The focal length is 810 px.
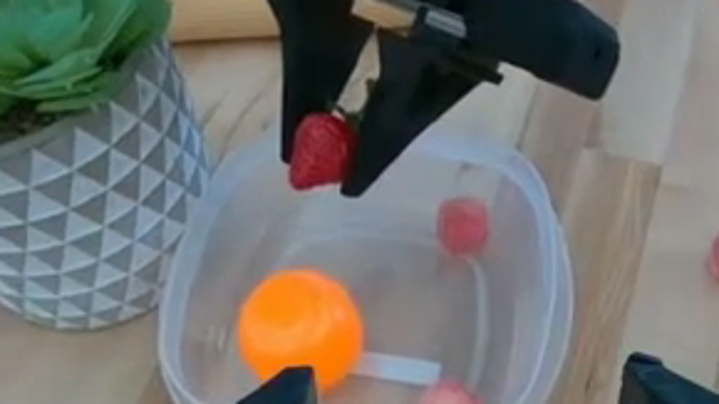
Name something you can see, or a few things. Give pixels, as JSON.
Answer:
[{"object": "tupperware", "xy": [529, 311]}]

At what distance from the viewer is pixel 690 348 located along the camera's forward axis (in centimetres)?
36.4

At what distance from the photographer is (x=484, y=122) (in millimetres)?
464

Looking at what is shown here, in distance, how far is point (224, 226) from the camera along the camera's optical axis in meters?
0.406

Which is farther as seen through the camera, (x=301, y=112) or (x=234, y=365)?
(x=234, y=365)

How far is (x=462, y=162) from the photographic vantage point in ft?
1.331

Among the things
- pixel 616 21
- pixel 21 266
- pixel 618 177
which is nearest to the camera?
pixel 21 266

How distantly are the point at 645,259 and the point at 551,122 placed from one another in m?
0.102

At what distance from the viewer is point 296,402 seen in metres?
0.091

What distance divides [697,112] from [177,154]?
0.290 m

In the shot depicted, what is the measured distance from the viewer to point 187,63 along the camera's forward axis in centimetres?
51.5

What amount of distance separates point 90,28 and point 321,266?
0.524 feet

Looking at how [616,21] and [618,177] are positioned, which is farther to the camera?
[616,21]

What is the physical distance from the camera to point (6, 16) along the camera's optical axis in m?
0.306

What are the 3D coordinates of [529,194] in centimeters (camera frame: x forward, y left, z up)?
(37.3, -7.9, 0.3)

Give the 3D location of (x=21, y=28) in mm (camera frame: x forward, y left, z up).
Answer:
(305, 125, 63)

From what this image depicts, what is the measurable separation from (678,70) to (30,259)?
14.55 inches

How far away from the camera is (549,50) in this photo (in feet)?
0.888
